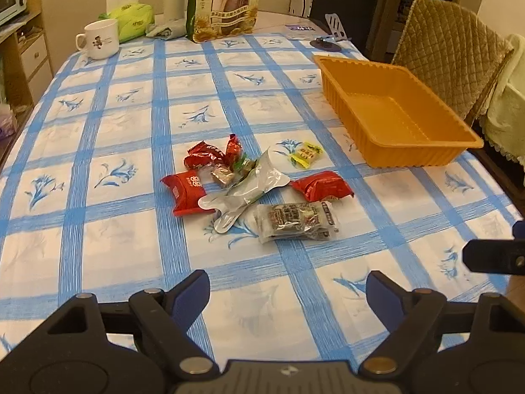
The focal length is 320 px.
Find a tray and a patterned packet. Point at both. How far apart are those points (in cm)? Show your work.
Tray: at (394, 117), depth: about 55.7 cm
Patterned packet: at (307, 219), depth: about 32.8 cm
Gap in the image plane: about 25.0 cm
Depth gap = 55.7 - 32.8 = 22.9 cm
Distance = sqrt(gap in the image plane^2 + depth gap^2) = sqrt(25.0^2 + 22.9^2) = 33.9 cm
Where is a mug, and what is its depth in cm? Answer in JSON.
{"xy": [101, 37], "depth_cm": 55.9}
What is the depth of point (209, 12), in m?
0.65
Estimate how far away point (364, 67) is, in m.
0.57
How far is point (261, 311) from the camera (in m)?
0.27
